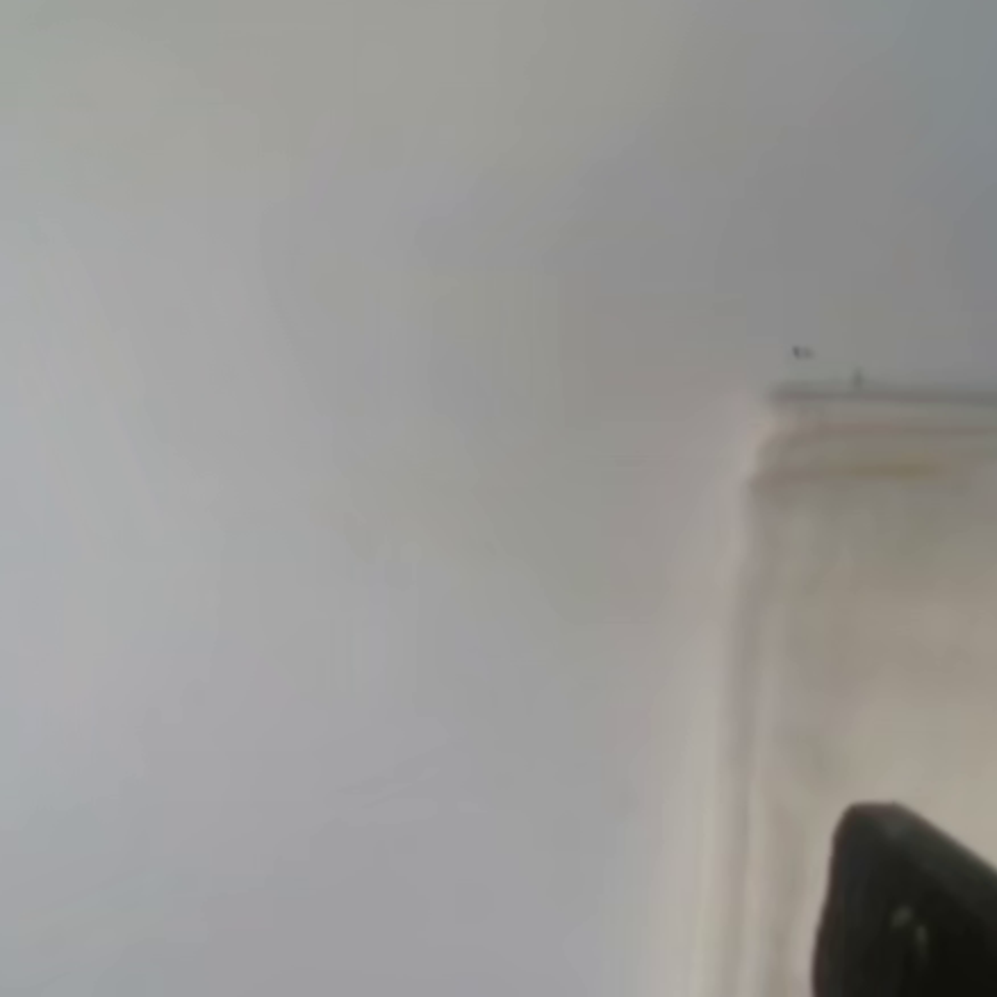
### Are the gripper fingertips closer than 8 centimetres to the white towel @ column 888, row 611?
no

